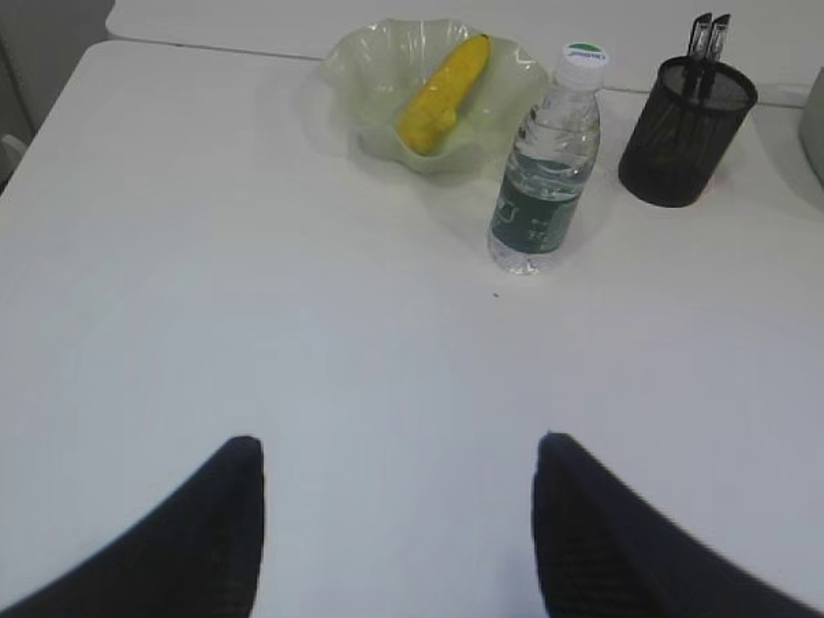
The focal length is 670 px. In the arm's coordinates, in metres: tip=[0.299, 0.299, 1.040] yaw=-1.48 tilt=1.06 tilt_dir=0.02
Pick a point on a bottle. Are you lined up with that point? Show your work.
Bottle: pixel (552, 157)
Spot straight below the gripper: below the picture
Offset right in the picture ≈ 0.128 m
Offset up in the picture ≈ 0.319 m
Picture right, in the arm's axes = (cos(yaw), sin(yaw)) = (cos(-1.48), sin(-1.48)) = (0.091, -0.996)
Picture up, in the arm's axes = (-sin(yaw), cos(yaw)) = (0.996, 0.091)
Move = offset right * picture right + offset up * picture up = 0.128 * (0.091, -0.996) + 0.319 * (0.996, 0.091) = (0.329, -0.098) m
New position = tip + move = (0.299, 0.299) + (0.329, -0.098) = (0.628, 0.201) m
Length of the move = sqrt(0.329^2 + (-0.098)^2) = 0.343 m
Lined up (within 0.02 m)? 0.343 >= 0.02, so no
